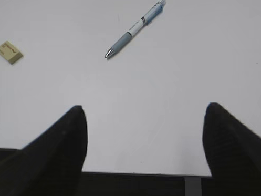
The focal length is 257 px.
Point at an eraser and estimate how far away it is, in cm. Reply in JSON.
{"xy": [9, 51], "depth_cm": 37.7}
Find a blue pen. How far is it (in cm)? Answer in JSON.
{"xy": [136, 27], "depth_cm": 39.8}
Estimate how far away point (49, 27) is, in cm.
41.1
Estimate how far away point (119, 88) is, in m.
0.357
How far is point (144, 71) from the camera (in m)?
0.370
